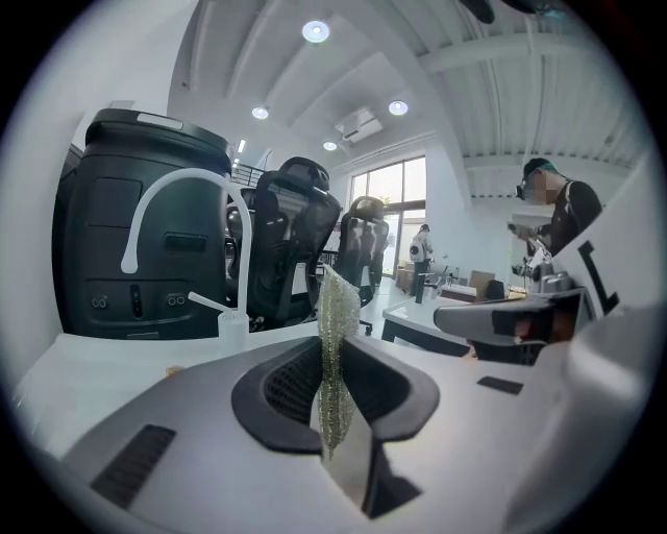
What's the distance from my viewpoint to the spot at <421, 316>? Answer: around 65.5 cm
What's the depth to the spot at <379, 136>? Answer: around 429.9 cm
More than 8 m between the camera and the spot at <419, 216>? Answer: nope
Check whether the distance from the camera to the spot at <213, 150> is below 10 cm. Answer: nope
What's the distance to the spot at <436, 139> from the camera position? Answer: around 343.4 cm
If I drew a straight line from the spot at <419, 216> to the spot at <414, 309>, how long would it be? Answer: around 470.7 cm
